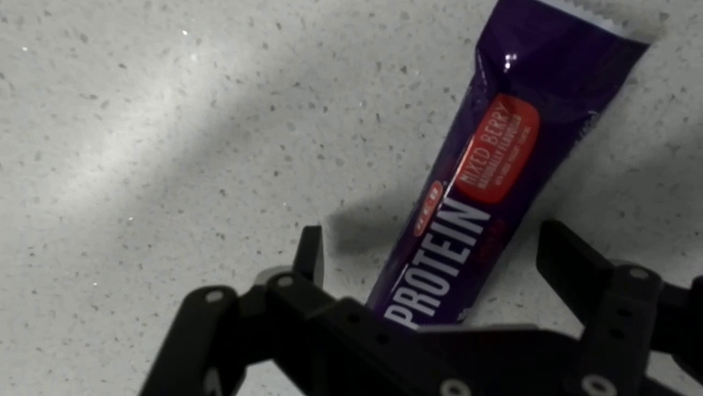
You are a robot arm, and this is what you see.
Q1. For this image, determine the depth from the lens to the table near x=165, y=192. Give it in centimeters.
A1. 17.1 centimeters

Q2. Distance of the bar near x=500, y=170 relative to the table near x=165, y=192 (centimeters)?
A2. 13.5 centimeters

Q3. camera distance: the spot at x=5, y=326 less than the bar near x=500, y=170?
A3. no

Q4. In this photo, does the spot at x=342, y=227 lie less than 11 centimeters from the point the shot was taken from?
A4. no

